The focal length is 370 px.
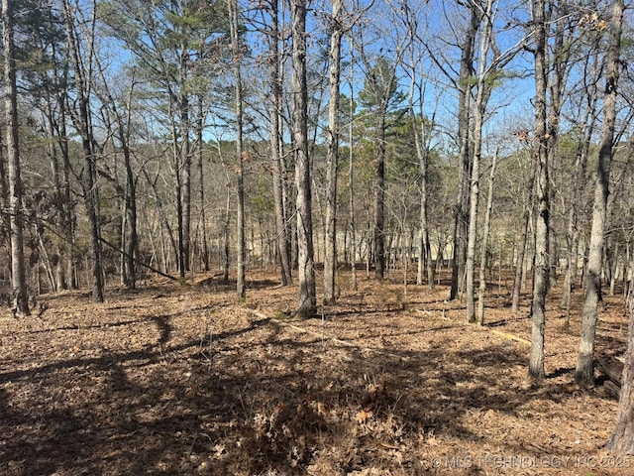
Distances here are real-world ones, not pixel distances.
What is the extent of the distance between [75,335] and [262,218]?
18916 mm

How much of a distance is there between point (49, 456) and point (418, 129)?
16.1 metres

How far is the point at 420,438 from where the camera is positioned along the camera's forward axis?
13.9ft

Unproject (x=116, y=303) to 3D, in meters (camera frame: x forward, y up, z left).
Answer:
(10.66, -1.92, 5.83)

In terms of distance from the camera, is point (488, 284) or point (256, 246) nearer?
point (488, 284)

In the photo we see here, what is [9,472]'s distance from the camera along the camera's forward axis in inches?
142

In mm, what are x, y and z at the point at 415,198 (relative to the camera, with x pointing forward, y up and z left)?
(13953, 1489, -3750)

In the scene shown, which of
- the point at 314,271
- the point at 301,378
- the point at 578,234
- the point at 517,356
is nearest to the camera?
the point at 301,378

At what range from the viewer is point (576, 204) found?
12.2 m

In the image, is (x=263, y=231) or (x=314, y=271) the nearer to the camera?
(x=314, y=271)

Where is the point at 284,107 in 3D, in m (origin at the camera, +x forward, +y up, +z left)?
(15.14, 5.38, 1.33)

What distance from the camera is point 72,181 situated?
21.2m

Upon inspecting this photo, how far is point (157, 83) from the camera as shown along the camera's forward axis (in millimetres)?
16109

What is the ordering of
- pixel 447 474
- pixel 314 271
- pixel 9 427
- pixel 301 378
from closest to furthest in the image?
pixel 447 474
pixel 9 427
pixel 301 378
pixel 314 271

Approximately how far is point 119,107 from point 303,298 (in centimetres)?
1299

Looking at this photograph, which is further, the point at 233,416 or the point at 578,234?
the point at 578,234

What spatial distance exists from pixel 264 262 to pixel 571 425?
21915mm

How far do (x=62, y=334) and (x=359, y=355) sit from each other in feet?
19.4

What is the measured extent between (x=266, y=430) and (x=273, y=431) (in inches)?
3.3

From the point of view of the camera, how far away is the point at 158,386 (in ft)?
17.8

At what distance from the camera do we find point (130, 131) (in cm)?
1744

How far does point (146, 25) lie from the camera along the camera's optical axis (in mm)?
14312

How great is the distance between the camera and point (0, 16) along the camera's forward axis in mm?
8797
